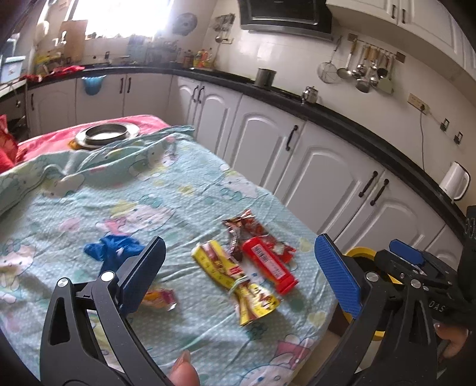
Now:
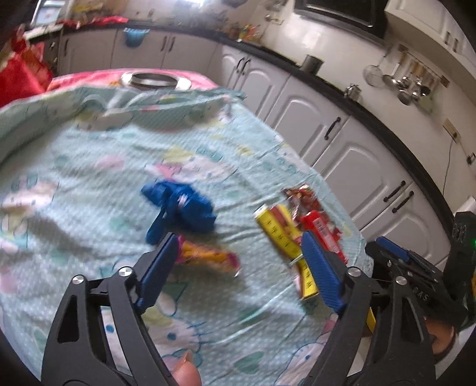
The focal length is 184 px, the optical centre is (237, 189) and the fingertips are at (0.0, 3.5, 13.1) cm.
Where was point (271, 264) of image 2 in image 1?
[210, 296]
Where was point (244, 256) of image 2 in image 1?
[181, 292]
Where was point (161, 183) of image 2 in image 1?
[102, 240]
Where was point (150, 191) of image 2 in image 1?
[89, 249]
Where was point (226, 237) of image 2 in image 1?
[163, 277]
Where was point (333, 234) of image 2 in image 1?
[283, 255]
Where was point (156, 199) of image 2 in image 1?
[96, 255]
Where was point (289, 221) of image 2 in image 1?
[221, 254]
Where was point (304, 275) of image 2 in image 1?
[242, 303]
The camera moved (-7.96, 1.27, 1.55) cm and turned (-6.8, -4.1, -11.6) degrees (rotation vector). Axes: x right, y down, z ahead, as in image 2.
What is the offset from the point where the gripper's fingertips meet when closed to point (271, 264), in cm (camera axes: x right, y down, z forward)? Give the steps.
Same point in image 1: (210, 296)
Lens distortion: too large to triangulate
Depth by eye ≈ 19.0 cm
Right of the camera ≈ 3.8 cm
Down from the camera ≈ 8.4 cm
Offset = (right, down, depth) - fingertips = (3.8, 8.4, 19.0) - (0.0, 3.5, 13.1) = (3.8, 4.9, 5.9) cm
Between the fingers? no
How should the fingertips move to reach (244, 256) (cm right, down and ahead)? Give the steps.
Same point in image 1: (181, 292)
Lens distortion: too large to triangulate
Depth by eye ≈ 18.4 cm
Right of the camera ≈ 0.7 cm
Down from the camera ≈ 7.1 cm
Offset = (right, down, depth) - fingertips = (0.7, 7.1, 18.4) - (0.0, 3.5, 13.1) = (0.7, 3.6, 5.3) cm
Between the fingers? no
